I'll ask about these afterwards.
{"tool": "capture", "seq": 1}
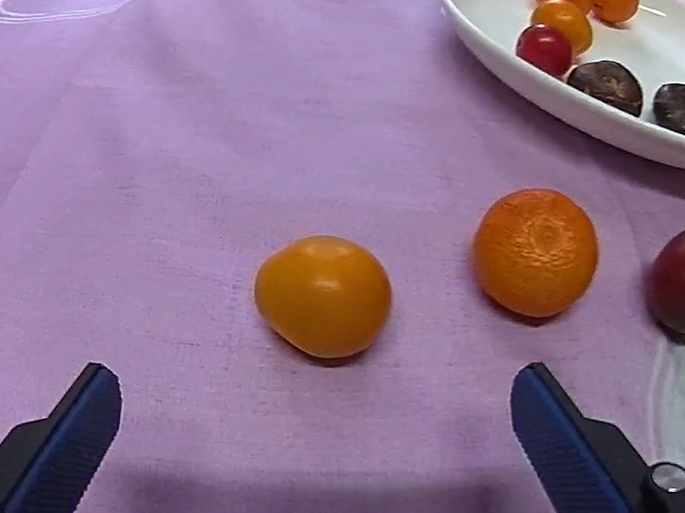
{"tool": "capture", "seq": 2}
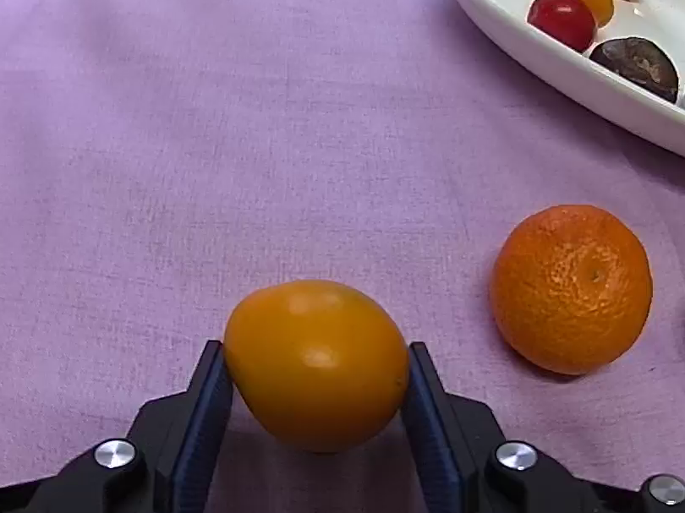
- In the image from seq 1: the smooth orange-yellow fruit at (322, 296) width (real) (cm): 3.9
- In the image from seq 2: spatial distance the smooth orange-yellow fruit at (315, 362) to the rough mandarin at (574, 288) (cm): 6.4
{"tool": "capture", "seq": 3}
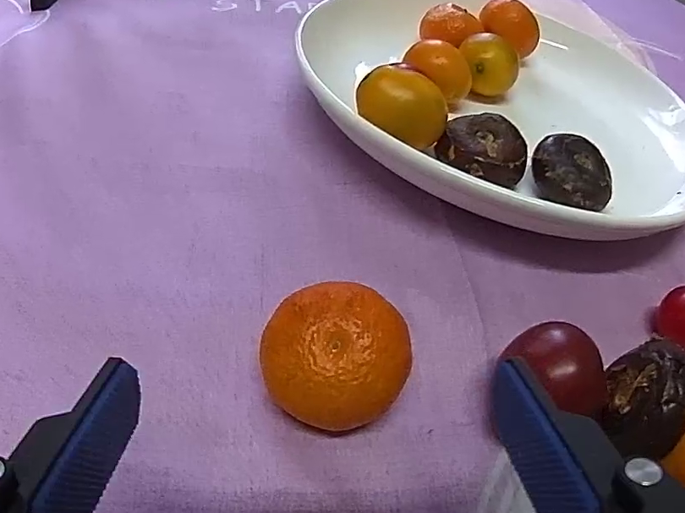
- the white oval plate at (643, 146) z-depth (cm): 27.4
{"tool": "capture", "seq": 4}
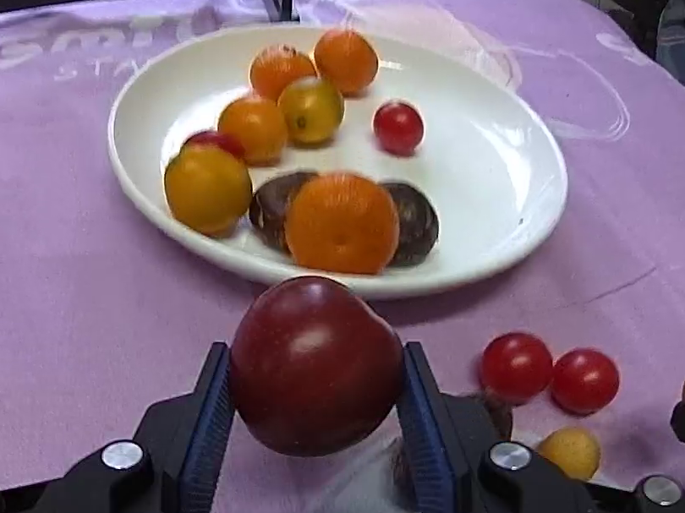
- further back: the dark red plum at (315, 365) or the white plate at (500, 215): white plate
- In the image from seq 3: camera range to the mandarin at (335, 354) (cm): 13.8
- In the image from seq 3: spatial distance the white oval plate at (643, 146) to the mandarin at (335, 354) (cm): 25.6
